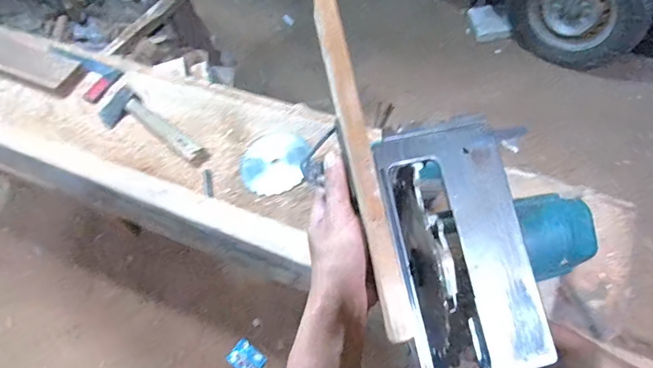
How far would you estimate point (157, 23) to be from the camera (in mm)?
1806

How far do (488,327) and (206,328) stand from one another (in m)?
1.295

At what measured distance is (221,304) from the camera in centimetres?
150.4

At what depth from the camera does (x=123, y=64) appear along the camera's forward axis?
4.328 ft

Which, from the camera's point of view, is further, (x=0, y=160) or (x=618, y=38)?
(x=618, y=38)

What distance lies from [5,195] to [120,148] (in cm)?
109.4

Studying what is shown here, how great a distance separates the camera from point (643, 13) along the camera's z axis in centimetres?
171.4

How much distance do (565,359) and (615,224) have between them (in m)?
0.514

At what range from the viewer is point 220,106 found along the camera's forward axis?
45.05 inches

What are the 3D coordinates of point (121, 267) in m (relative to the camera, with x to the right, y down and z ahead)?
(-0.699, 0.287, 1.555)

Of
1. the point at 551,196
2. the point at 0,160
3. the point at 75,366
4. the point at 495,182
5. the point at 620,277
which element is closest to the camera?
the point at 495,182

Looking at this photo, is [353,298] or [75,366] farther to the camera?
[75,366]

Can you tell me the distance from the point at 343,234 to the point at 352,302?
0.058 metres

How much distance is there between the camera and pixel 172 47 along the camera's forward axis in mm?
1868

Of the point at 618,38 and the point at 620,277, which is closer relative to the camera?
the point at 620,277

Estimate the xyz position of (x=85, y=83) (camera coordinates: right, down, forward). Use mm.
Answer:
(-674, -283, 1288)

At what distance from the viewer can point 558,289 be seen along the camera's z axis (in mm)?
755

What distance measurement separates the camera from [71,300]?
1669mm

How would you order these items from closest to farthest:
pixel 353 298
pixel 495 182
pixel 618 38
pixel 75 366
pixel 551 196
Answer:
pixel 353 298 → pixel 495 182 → pixel 551 196 → pixel 75 366 → pixel 618 38

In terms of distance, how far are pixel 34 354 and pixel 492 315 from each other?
5.637 feet

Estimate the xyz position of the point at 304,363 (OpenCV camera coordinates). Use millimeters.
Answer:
(-16, 143, 346)

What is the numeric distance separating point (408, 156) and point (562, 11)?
198.3cm

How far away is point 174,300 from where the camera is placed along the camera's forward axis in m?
1.535
